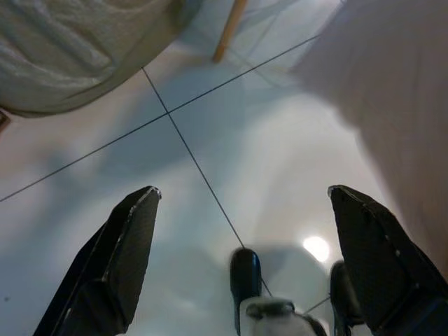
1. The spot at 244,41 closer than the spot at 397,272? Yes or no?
no
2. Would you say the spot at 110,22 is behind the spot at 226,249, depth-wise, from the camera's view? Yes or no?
no
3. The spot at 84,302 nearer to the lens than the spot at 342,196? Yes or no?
yes
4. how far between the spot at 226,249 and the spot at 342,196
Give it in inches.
About 22.7 in apart.
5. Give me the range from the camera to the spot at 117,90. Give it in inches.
About 30.4 in from the camera.
